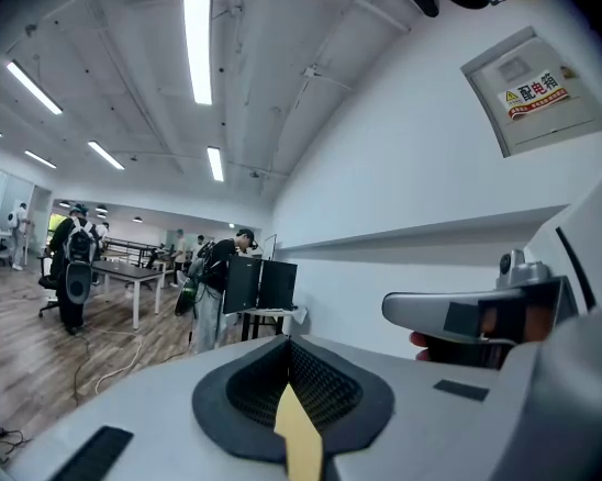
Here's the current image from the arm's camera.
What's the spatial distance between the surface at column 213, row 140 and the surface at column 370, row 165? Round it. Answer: I get 3.2 m.
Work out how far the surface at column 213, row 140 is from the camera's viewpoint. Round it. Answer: It's about 2.8 m away.
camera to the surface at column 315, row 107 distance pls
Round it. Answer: Estimated at 1.8 m.
